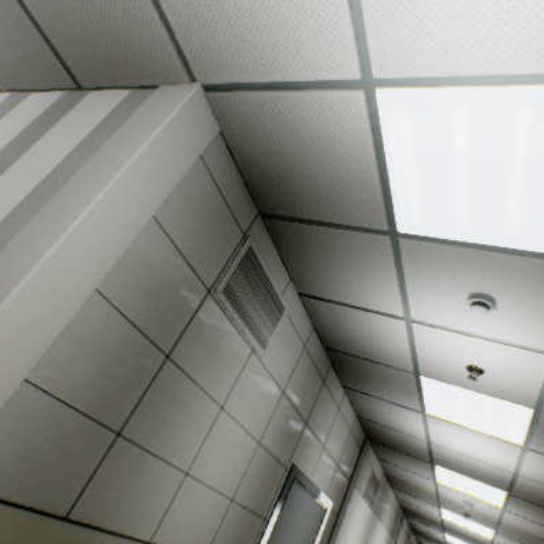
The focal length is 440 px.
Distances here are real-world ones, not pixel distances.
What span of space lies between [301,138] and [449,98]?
2.67 ft

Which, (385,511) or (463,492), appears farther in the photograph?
(385,511)

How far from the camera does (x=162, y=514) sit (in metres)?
2.90

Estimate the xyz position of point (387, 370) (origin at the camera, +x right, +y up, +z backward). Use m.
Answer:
(1.16, -0.98, -4.39)

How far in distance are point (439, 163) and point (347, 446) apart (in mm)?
4941

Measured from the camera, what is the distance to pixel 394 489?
30.1 ft

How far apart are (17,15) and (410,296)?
10.1ft

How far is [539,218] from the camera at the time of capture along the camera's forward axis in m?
2.10

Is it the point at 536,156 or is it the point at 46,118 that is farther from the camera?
the point at 46,118

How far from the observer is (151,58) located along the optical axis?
2.43 m

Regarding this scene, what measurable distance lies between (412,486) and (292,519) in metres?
4.35

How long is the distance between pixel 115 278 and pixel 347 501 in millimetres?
5708

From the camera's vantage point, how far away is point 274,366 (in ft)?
12.6

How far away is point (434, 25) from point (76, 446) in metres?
2.45

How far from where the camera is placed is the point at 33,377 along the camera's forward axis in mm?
1960

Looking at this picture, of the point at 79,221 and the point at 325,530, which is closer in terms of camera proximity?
the point at 79,221

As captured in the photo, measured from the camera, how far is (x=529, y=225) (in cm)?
216

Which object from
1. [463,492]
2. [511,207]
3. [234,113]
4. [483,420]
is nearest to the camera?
[511,207]

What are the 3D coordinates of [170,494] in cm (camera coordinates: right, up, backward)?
(-66, -146, -294)

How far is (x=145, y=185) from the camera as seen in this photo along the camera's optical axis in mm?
2240

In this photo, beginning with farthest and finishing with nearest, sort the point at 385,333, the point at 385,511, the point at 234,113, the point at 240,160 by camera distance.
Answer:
the point at 385,511
the point at 385,333
the point at 240,160
the point at 234,113

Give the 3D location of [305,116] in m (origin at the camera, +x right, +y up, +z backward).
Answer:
(0.18, 0.80, -2.26)

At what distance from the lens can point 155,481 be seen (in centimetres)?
278
